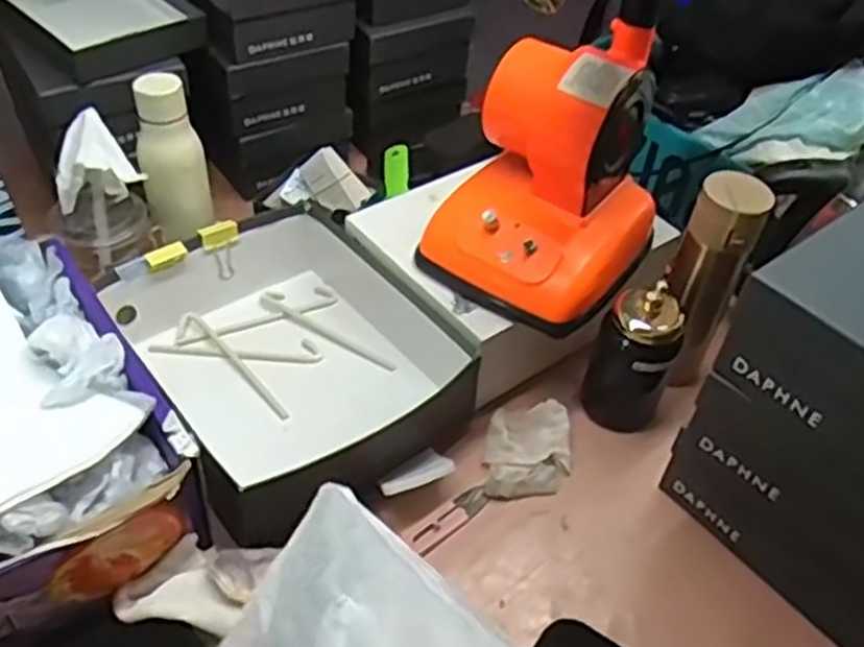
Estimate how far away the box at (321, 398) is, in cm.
83.1
